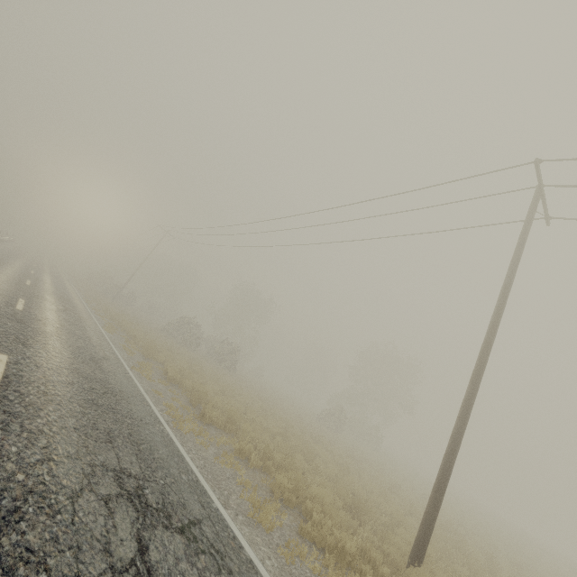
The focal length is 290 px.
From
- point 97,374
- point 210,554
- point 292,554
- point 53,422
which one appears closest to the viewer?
point 210,554

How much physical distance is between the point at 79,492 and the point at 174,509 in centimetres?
137

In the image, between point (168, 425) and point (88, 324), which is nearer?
point (168, 425)

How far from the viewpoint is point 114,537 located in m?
3.16

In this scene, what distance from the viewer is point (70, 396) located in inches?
228

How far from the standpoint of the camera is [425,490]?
2228 centimetres

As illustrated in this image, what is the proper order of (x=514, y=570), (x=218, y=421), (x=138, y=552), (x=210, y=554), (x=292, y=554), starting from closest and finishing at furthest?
(x=138, y=552), (x=210, y=554), (x=292, y=554), (x=218, y=421), (x=514, y=570)

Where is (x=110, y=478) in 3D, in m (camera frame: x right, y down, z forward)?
(-2.51, 2.68, 4.07)

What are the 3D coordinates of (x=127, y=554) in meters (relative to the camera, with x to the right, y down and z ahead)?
(-1.71, 2.81, 3.06)

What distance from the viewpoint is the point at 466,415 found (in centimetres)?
757

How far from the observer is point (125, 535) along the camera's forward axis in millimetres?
3270

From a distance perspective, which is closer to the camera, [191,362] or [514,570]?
[514,570]

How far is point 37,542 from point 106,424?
10.3 feet

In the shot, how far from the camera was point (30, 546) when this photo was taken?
258 centimetres

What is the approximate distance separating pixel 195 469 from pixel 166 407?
3878 mm

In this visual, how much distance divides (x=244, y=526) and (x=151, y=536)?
7.73 feet

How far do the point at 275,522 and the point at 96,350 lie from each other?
842 centimetres

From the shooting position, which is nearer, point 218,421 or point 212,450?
point 212,450

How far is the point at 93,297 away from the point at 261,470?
30.1m

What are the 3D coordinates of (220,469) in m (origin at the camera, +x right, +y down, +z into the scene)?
(-1.66, 4.41, 7.04)

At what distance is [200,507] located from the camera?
4715 millimetres
